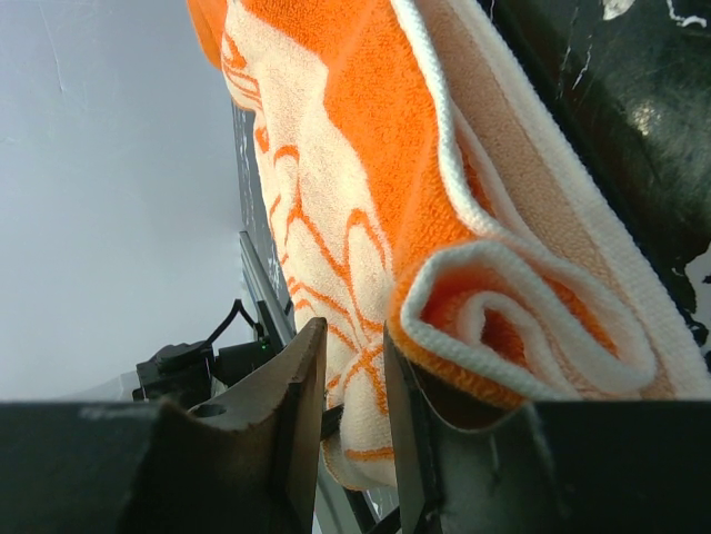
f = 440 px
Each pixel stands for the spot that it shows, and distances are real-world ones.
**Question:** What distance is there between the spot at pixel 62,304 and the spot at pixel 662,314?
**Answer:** approximately 81.2cm

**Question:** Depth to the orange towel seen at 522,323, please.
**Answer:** approximately 8.9cm

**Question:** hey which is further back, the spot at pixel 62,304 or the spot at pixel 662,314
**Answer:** the spot at pixel 62,304

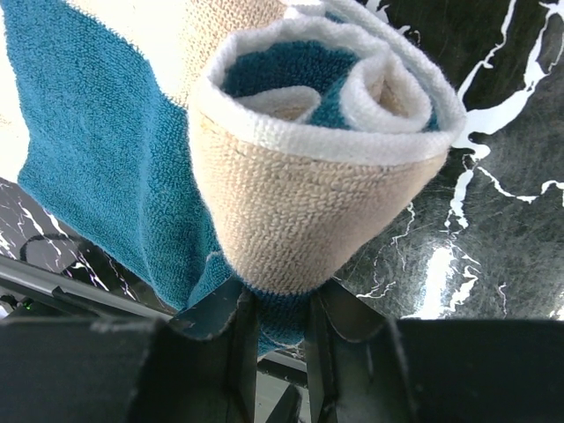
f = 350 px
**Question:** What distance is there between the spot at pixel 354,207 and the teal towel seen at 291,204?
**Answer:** approximately 1.4cm

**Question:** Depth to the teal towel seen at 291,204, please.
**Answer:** approximately 7.6cm

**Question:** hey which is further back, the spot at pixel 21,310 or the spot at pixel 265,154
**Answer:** the spot at pixel 21,310

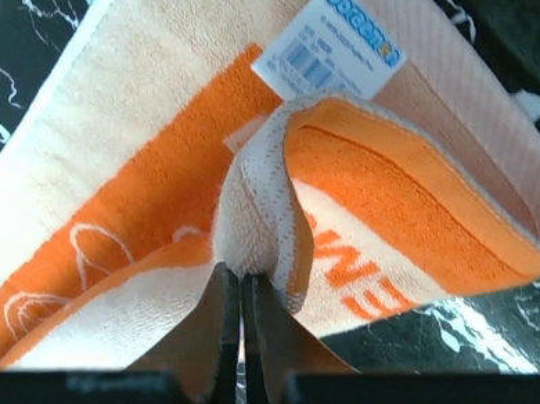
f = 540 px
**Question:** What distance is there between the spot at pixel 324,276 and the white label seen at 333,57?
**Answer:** approximately 9.9cm

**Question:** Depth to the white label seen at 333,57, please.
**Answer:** approximately 17.2cm

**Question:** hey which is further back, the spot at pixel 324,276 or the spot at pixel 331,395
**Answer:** the spot at pixel 324,276

